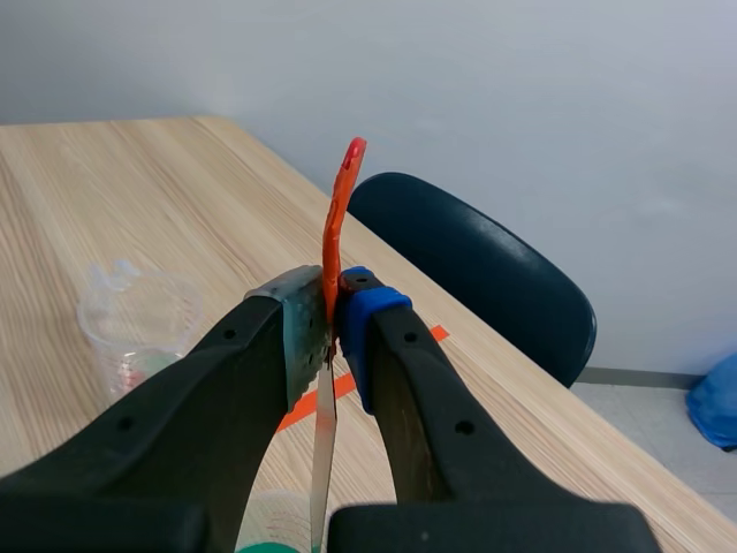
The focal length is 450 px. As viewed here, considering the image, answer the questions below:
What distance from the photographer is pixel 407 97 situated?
3.025ft

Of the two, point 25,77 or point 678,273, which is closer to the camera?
point 25,77

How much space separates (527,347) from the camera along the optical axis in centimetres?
59.0

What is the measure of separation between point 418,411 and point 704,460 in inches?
76.94

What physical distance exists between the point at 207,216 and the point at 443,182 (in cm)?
59.7

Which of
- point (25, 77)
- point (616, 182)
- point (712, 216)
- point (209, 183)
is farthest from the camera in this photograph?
point (712, 216)

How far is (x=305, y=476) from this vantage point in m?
0.378

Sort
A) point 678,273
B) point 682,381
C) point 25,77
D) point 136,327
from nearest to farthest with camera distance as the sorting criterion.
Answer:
1. point 136,327
2. point 25,77
3. point 678,273
4. point 682,381

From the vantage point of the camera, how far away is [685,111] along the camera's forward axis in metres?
0.996

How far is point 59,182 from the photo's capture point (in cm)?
60.6

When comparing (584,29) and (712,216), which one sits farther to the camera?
(712,216)

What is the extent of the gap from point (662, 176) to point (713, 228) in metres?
0.275

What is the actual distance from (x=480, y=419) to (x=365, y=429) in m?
0.383

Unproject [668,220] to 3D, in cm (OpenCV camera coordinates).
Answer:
(78.4, -14.1, 119.3)

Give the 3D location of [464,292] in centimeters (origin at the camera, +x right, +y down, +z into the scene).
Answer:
(12.9, 2.7, 65.2)

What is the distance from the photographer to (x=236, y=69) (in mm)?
854

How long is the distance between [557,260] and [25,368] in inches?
46.83

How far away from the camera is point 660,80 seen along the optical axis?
3.096 feet

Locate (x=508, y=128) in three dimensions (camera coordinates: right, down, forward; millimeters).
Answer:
(292, -318, 986)

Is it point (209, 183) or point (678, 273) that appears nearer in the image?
point (209, 183)

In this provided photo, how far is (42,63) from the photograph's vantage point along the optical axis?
2.644 feet

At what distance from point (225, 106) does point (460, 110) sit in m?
0.482

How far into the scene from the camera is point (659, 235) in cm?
122.3
